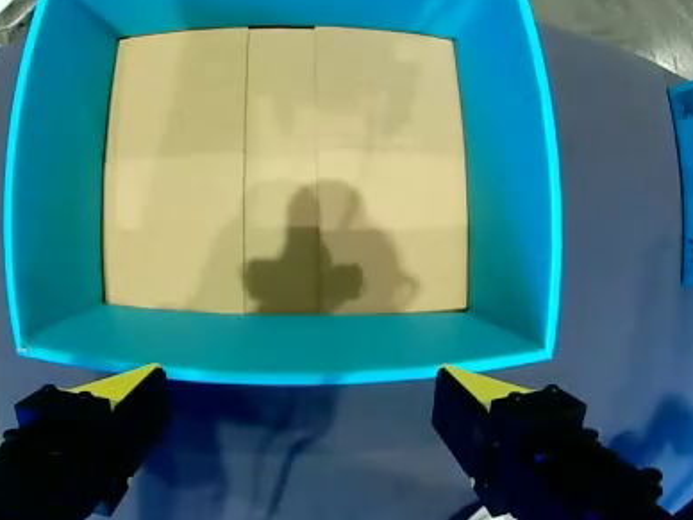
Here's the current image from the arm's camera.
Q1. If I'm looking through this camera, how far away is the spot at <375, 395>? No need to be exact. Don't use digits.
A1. Thirty-six centimetres.

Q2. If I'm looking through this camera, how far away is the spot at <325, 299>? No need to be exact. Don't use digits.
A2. Thirty-four centimetres.

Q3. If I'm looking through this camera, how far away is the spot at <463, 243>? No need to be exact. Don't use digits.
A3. Thirty-six centimetres.

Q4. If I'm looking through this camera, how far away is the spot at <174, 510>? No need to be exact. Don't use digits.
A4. Thirty-five centimetres.

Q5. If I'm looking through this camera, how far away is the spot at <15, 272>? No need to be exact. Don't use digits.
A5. Eighteen centimetres.

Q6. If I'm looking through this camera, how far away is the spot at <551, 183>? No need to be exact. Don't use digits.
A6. Twenty-two centimetres.

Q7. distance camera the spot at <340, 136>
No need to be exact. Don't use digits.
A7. Thirty-three centimetres.

